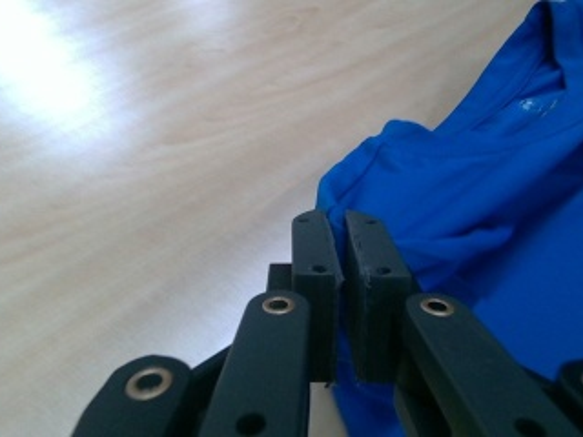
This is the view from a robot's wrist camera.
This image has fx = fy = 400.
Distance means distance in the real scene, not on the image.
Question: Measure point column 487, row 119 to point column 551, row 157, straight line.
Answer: About 0.045 m.

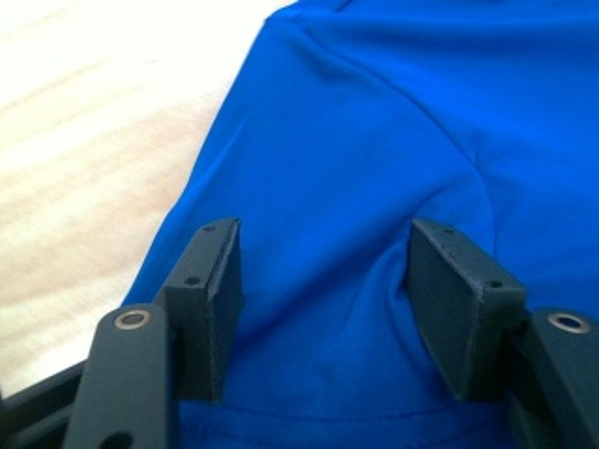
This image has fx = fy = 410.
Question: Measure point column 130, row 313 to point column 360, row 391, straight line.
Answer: About 0.050 m.

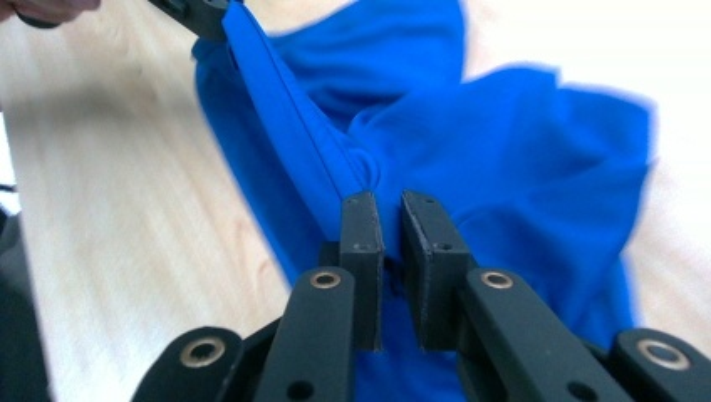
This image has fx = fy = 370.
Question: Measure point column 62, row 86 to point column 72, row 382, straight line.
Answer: About 0.248 m.

